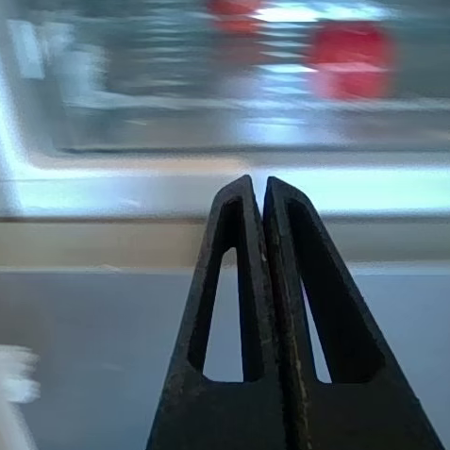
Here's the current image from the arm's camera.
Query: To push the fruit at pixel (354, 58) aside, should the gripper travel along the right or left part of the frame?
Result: right
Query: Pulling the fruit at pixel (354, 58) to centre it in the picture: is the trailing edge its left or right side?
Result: right
